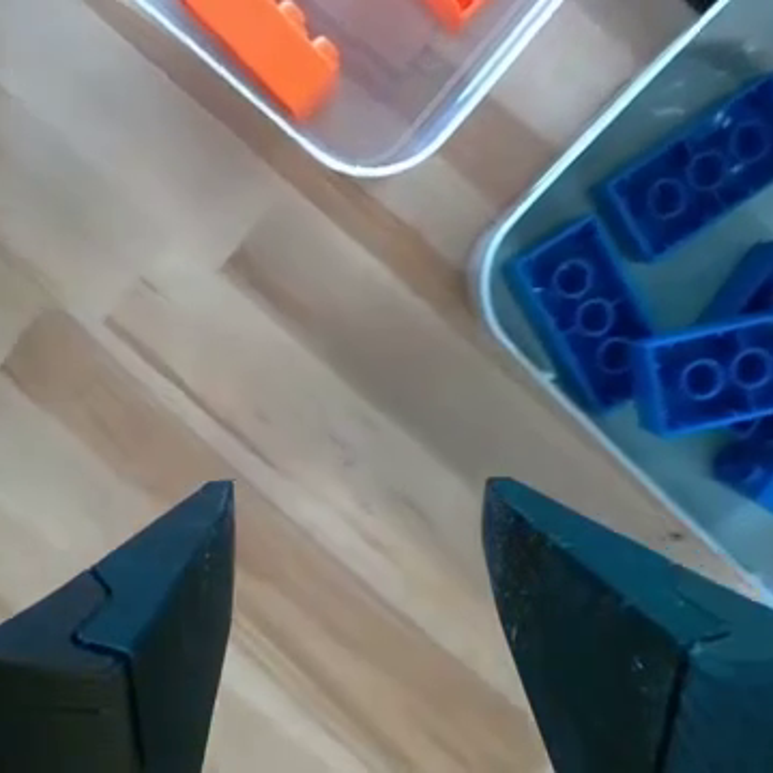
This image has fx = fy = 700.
Looking through the back of a transparency of this image, is the blue block @ x=748, y=142 on the right or left of the orange block @ x=290, y=61?
A. left B. right
A

Working rightmost-first in the camera view, which should be grasped before the other, the orange block @ x=290, y=61 or the blue block @ x=748, y=142?
A. the blue block B. the orange block
A

Seen from the camera, would moving leftward make the gripper's sideways miss of the small blue studded plastic brick @ x=744, y=368 worse?
A. yes B. no
A

If the small blue studded plastic brick @ x=744, y=368 were moved to the opposite side of the gripper, would it then be to the left of the gripper from the camera's view?
A. no B. yes
B

